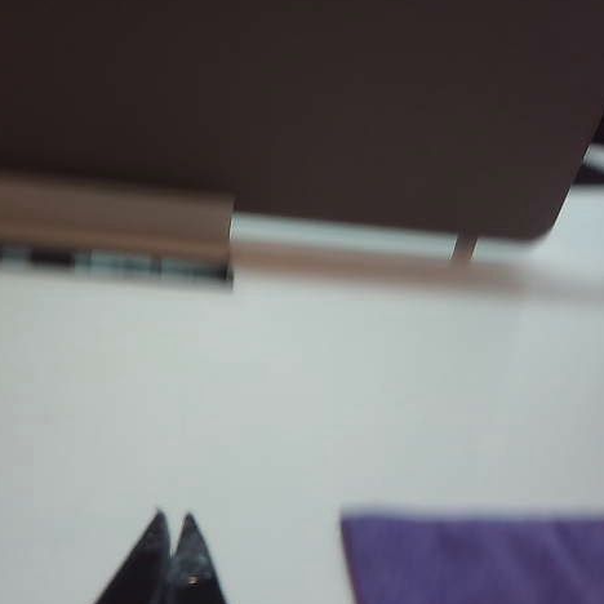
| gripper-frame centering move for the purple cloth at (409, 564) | right 112 mm / down 221 mm |
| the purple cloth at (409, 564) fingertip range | 296 mm |
